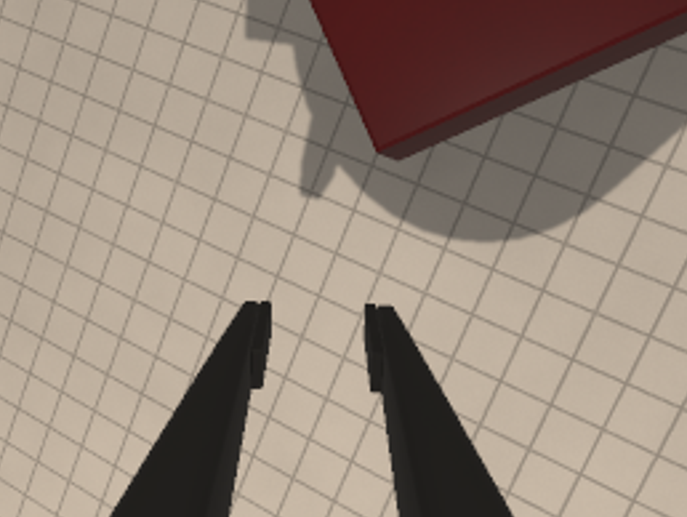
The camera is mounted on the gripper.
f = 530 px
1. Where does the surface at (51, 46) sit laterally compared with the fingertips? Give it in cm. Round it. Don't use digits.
left by nine centimetres
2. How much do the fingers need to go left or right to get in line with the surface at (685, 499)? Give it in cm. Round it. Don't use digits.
right by ten centimetres
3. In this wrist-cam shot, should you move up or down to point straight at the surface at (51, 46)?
up
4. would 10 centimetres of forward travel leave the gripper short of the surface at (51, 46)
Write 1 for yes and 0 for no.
0
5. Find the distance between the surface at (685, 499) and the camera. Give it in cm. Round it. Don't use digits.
fourteen centimetres
